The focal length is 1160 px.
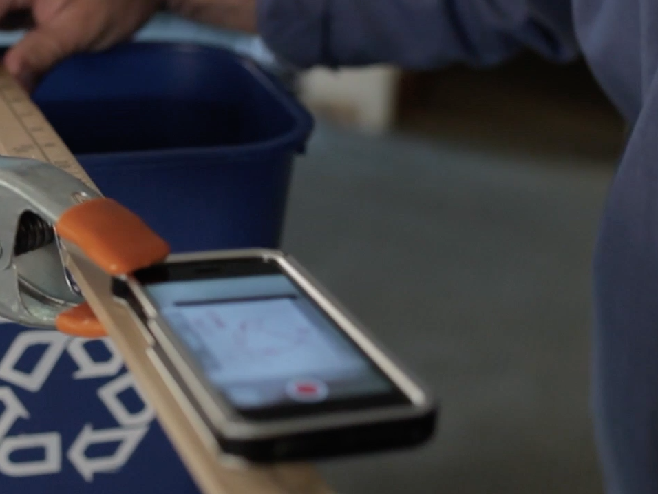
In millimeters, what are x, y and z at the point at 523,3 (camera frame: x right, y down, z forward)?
(134, -169, 819)

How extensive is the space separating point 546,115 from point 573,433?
1.50 metres

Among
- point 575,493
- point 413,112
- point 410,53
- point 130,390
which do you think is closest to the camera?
point 130,390

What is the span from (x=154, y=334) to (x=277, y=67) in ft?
7.65

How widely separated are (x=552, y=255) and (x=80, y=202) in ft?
6.14

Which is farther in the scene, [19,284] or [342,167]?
[342,167]

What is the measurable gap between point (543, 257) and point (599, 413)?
4.78 feet

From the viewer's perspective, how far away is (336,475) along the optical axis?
1563 millimetres

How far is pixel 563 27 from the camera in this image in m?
0.82

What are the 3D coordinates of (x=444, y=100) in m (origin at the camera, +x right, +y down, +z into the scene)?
(0.30, -0.38, 3.07)

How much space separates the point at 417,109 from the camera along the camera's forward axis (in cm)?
298

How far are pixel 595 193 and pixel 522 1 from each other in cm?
177

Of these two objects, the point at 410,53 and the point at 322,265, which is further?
the point at 322,265

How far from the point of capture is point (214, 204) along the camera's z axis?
23.4 inches

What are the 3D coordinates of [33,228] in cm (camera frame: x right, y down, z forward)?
(-12, -1, 46)

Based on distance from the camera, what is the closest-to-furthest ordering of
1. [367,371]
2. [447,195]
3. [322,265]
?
[367,371] < [322,265] < [447,195]

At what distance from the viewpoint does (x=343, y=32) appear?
2.74 ft

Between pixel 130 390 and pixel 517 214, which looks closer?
pixel 130 390

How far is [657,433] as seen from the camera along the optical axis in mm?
706

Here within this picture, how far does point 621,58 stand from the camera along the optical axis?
0.71 metres

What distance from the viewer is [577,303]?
6.70 ft

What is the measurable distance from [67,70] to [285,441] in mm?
499

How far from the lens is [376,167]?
2576 millimetres
